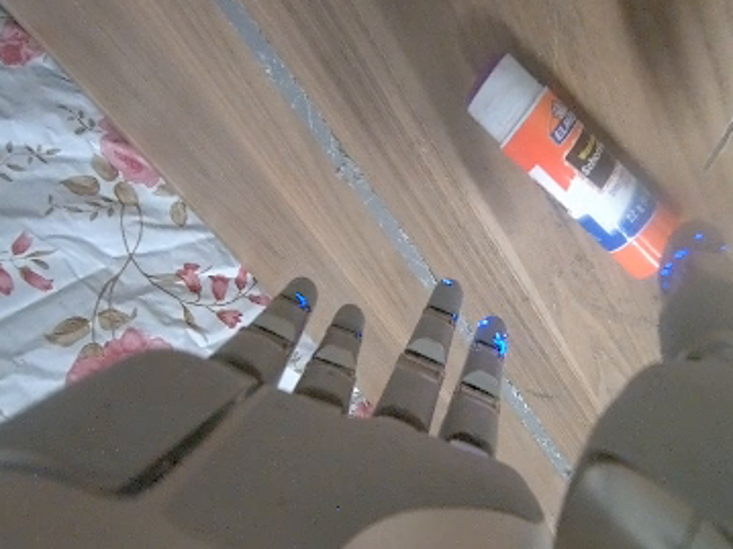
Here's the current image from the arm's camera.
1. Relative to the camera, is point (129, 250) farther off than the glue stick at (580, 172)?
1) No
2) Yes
2) Yes
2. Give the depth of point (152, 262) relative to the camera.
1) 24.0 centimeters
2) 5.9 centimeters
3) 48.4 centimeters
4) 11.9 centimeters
3) 48.4 centimeters
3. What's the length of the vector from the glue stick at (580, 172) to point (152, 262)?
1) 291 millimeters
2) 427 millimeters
2) 427 millimeters
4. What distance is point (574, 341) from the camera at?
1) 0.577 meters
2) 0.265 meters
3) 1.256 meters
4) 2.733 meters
2) 0.265 meters
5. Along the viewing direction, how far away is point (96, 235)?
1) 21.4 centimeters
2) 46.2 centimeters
2) 46.2 centimeters
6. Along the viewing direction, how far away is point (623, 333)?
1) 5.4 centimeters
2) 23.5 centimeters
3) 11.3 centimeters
2) 23.5 centimeters
